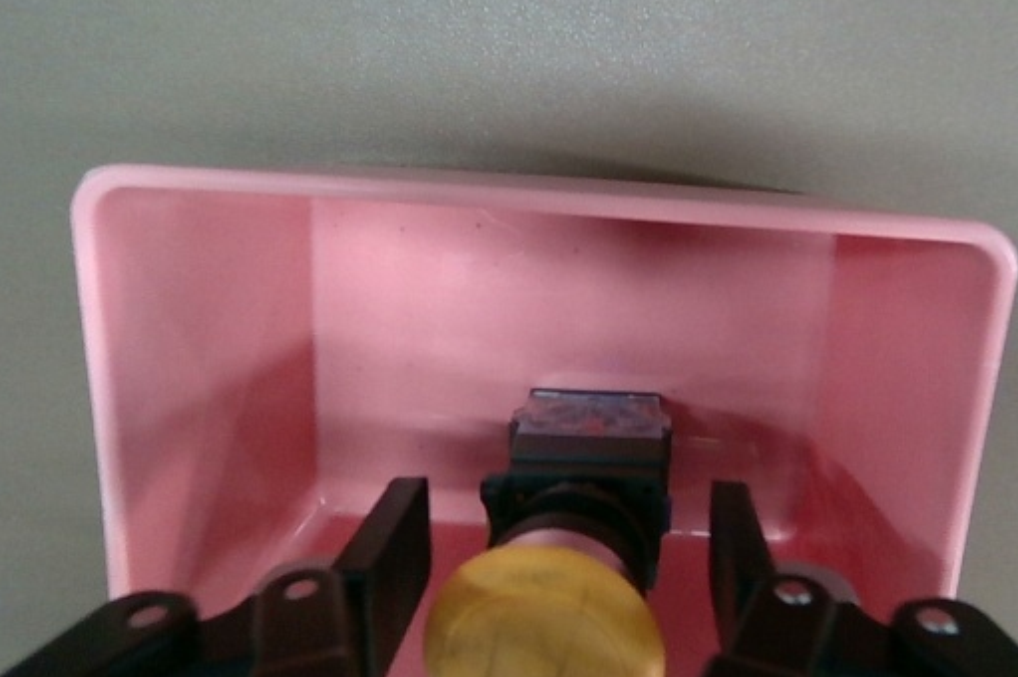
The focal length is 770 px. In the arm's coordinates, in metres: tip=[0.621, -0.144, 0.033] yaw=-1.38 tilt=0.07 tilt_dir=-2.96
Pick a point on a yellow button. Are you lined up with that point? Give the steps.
Yellow button: at (536, 628)
Spot straight below the gripper: (573, 522)
Offset right in the picture ≈ -0.002 m
Offset up in the picture ≈ 0.011 m (measured parallel to the ground, though from here the point appears below the landing spot)
Picture right, in the arm's axes = (cos(yaw), sin(yaw)) = (cos(-1.38), sin(-1.38)) = (0.190, -0.982)
Picture up, in the arm's axes = (-sin(yaw), cos(yaw)) = (0.982, 0.190)
Move = offset right × picture right + offset up × picture up = -0.002 × (0.190, -0.982) + 0.011 × (0.982, 0.190) = (0.010, 0.004) m
Goal = tip + move = (0.621, -0.144) + (0.010, 0.004) = (0.631, -0.140) m
Distance to move = √(0.010² + 0.004²) = 0.011 m
Lined up (within 0.02 m)? 0.011 < 0.02, so yes
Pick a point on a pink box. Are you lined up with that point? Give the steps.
Pink box: at (307, 337)
Spot straight below the gripper: (573, 522)
Offset right in the picture ≈ -0.065 m
Offset up in the picture ≈ 0.033 m
Picture right, in the arm's axes = (cos(yaw), sin(yaw)) = (cos(-1.38), sin(-1.38)) = (0.190, -0.982)
Picture up, in the arm's axes = (-sin(yaw), cos(yaw)) = (0.982, 0.190)
Move = offset right × picture right + offset up × picture up = -0.065 × (0.190, -0.982) + 0.033 × (0.982, 0.190) = (0.020, 0.070) m
Goal = tip + move = (0.621, -0.144) + (0.020, 0.070) = (0.641, -0.074) m
Distance to move = √(0.020² + 0.070²) = 0.073 m
Lined up (within 0.02 m)? 0.073 ≥ 0.02, so no
